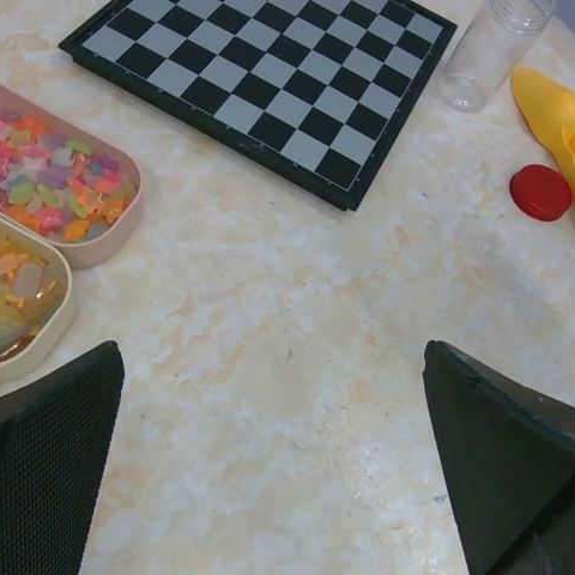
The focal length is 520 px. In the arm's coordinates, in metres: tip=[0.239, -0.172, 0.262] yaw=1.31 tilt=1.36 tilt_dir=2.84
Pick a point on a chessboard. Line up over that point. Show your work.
Chessboard: pixel (295, 77)
Spot straight below the gripper: (211, 478)
Error right in the image ~ 0.060 m
Error up in the image ~ 0.378 m
Image right, in the arm's axes = (cos(yaw), sin(yaw)) = (cos(1.31), sin(1.31)) = (0.258, 0.966)
Image up, in the arm's axes = (-sin(yaw), cos(yaw)) = (-0.966, 0.258)
Move = error right * image right + error up * image up = 0.060 * (0.258, 0.966) + 0.378 * (-0.966, 0.258) = (-0.350, 0.155) m
Goal = tip + move = (0.239, -0.172) + (-0.350, 0.155) = (-0.111, -0.017) m
Distance to move = sqrt((-0.350)**2 + 0.155**2) = 0.383 m
Lined up before moving (within 0.02 m)? 0.383 >= 0.02, so no
